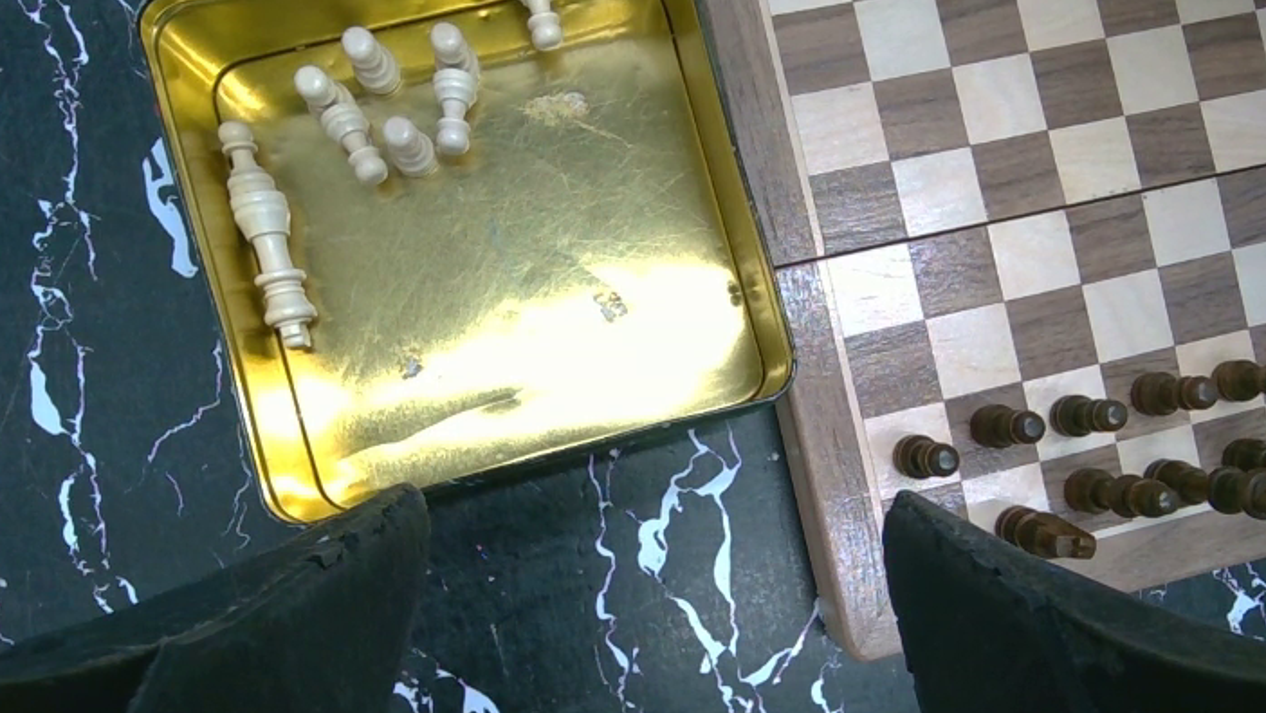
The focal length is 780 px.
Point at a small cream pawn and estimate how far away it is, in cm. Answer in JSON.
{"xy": [374, 62], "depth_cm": 26.4}
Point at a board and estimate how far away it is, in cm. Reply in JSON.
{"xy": [1122, 168], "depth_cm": 28.5}
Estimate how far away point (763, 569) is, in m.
0.298
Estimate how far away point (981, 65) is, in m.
0.282
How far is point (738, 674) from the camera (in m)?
0.297
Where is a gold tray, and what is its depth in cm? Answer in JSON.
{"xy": [543, 295], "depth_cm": 28.8}
